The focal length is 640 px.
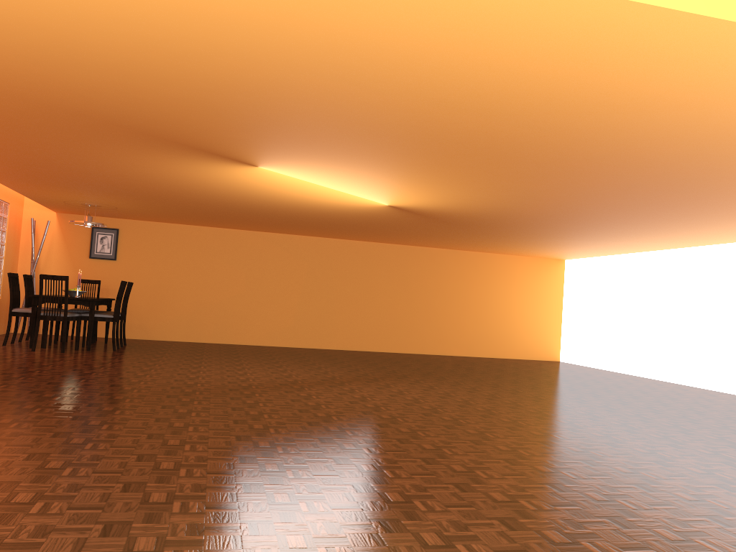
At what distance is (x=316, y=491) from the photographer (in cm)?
236

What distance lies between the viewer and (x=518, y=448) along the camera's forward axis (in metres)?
3.39

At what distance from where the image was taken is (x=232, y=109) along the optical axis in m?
3.46

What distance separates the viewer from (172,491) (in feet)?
7.39

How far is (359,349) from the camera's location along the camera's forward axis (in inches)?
391

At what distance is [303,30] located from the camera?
2.39 metres

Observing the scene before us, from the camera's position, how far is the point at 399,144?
3.96 meters

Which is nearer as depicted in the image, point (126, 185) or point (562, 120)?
point (562, 120)

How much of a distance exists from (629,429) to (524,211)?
251 centimetres

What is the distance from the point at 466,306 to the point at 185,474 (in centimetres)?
822

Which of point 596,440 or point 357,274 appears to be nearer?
point 596,440

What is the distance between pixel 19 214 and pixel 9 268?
77 centimetres

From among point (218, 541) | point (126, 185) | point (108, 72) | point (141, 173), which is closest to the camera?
point (218, 541)

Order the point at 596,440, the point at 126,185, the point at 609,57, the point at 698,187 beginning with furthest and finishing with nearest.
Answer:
the point at 126,185 → the point at 698,187 → the point at 596,440 → the point at 609,57

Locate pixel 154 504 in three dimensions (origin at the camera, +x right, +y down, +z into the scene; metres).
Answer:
(-0.70, 0.75, 2.10)

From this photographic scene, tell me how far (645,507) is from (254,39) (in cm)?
237

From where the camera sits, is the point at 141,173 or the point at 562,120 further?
the point at 141,173

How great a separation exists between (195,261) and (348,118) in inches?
253

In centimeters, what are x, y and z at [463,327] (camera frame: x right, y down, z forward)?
(156, 83, 1035)

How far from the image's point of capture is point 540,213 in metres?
6.16

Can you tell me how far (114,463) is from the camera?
101 inches

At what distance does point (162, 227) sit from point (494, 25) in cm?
786

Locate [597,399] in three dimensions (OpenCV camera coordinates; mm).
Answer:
(2075, 1120, 5759)
